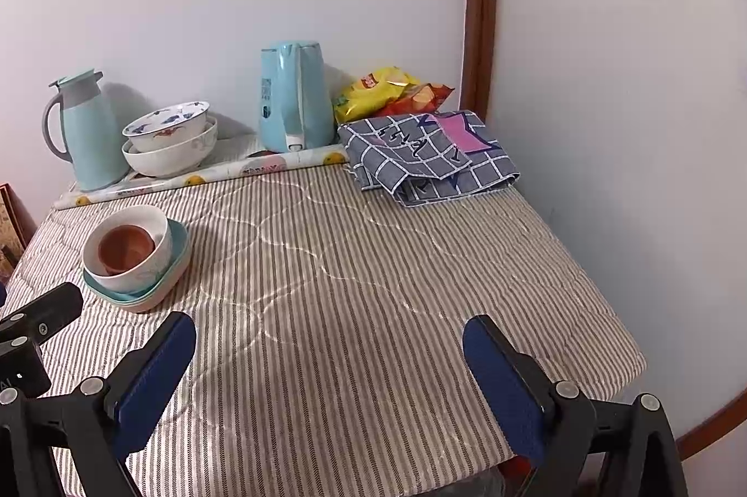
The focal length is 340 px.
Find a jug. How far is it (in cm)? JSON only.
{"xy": [296, 119], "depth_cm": 53.2}
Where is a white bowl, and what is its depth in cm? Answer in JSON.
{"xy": [150, 217], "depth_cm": 38.4}
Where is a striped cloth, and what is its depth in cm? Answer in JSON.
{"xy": [327, 389], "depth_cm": 28.7}
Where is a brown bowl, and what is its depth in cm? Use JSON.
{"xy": [123, 247], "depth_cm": 35.8}
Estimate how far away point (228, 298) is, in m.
0.372
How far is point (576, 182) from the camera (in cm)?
48.8
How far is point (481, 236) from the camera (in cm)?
43.6
